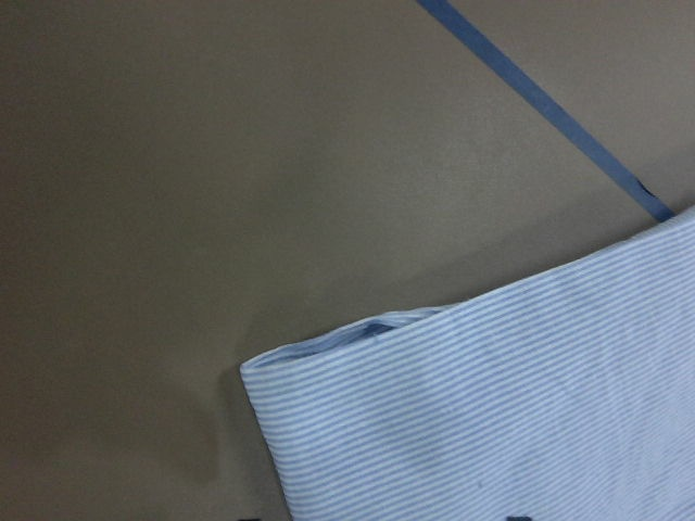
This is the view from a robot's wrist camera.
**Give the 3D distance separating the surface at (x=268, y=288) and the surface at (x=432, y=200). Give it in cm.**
7.4 cm

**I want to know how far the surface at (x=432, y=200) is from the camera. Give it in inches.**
7.9 in

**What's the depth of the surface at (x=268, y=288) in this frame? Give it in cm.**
17.6 cm

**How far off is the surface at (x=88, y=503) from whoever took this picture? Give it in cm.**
15.4 cm

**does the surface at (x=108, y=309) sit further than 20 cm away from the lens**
no

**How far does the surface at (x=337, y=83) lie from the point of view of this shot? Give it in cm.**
18.7 cm

